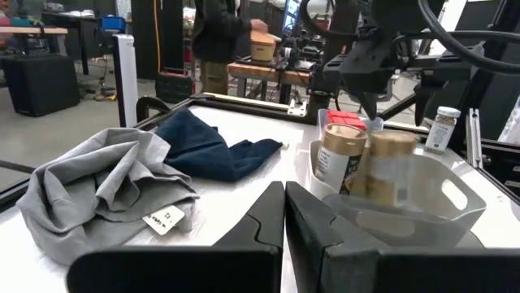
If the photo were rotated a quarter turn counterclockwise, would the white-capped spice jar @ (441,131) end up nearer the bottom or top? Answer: top
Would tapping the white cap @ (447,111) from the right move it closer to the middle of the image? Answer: yes
